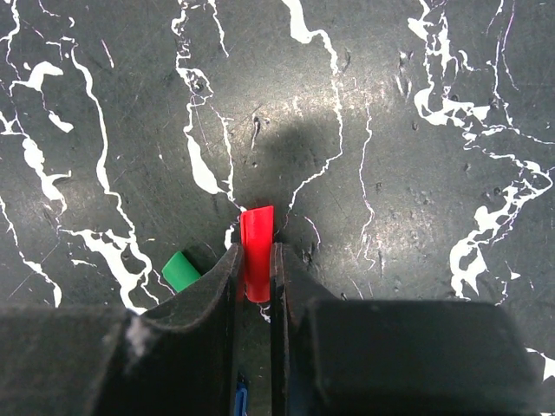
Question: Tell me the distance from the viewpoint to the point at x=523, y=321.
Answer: Around 156 mm.

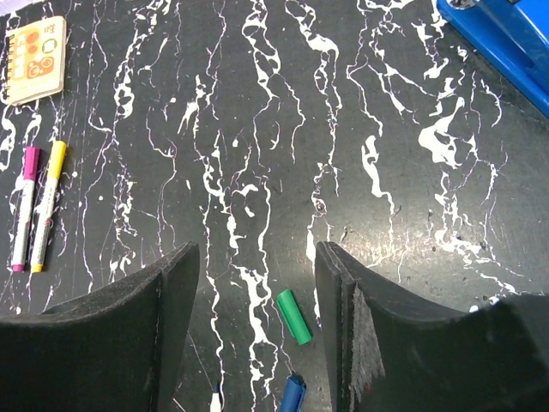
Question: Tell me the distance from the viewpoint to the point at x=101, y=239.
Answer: Around 336 mm.

